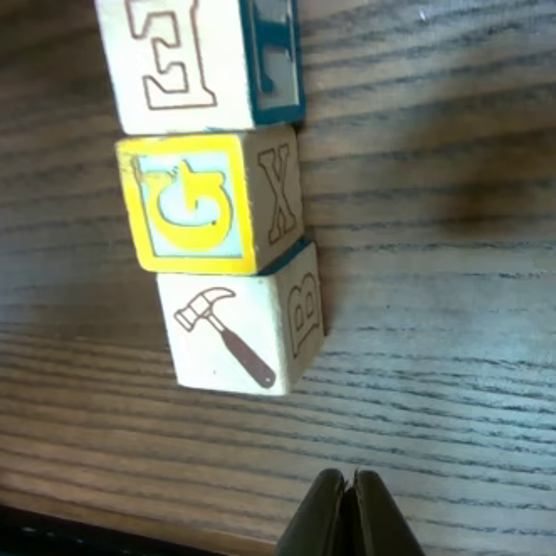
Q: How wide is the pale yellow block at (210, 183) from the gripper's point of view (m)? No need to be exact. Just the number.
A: 0.04
